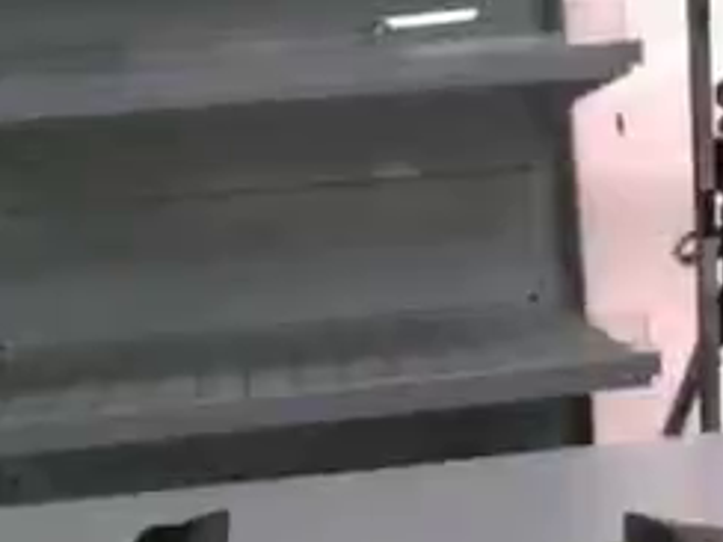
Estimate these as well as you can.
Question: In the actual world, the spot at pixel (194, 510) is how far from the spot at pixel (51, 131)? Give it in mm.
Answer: Somewhere around 949 millimeters.

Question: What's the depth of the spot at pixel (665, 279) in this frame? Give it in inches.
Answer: It's 61.7 inches away.

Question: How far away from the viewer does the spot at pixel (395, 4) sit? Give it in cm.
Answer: The depth is 146.1 centimeters.

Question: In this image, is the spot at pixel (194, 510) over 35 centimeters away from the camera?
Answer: yep

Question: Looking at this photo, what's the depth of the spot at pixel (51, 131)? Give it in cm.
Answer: Maybe 140.4 centimeters.

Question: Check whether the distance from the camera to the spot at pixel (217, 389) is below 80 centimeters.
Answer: nope

